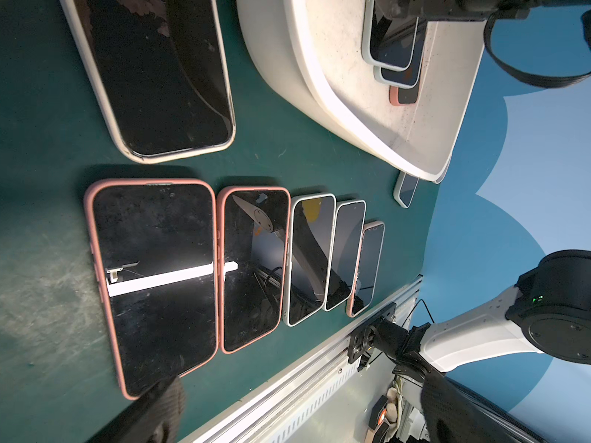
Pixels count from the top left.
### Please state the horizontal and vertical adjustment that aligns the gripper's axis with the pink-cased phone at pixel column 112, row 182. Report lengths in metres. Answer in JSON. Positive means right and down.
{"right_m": -0.107, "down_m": -0.052}

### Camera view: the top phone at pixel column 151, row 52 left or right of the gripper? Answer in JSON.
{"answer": "left"}

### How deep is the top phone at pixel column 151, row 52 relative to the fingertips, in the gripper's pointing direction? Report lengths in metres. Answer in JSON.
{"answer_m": 0.102}

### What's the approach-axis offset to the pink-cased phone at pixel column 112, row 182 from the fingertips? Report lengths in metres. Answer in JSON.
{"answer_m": 0.075}

